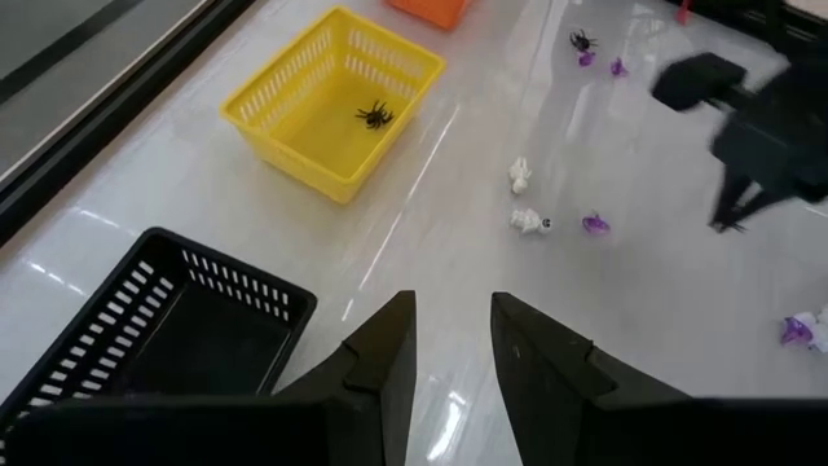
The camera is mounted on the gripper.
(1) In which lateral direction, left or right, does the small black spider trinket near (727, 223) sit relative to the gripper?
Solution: right
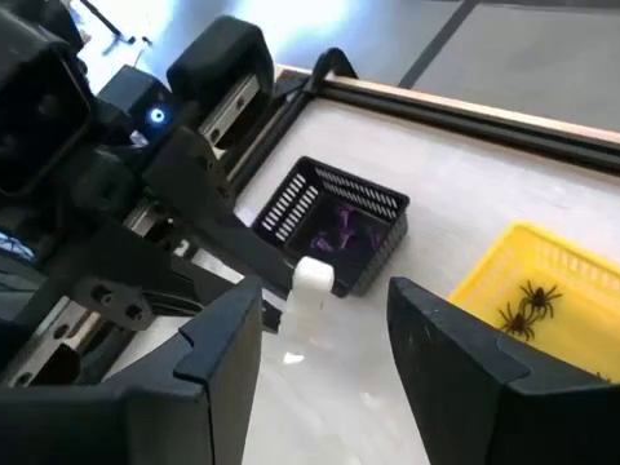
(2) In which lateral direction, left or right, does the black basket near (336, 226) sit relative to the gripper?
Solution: right
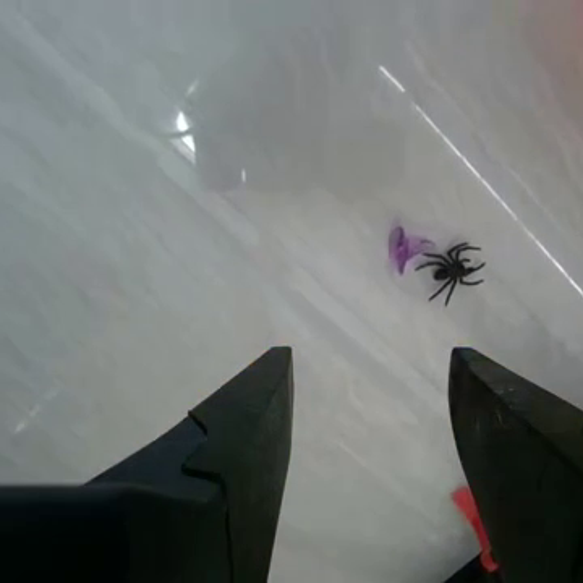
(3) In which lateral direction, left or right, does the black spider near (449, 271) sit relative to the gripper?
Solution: right
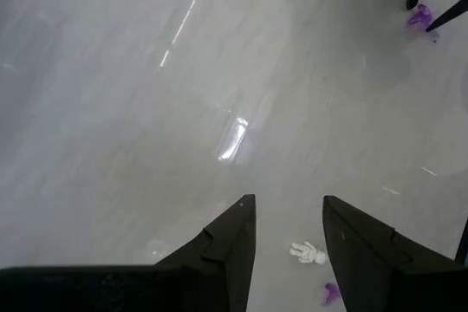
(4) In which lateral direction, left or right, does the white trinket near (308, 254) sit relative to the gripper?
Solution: right
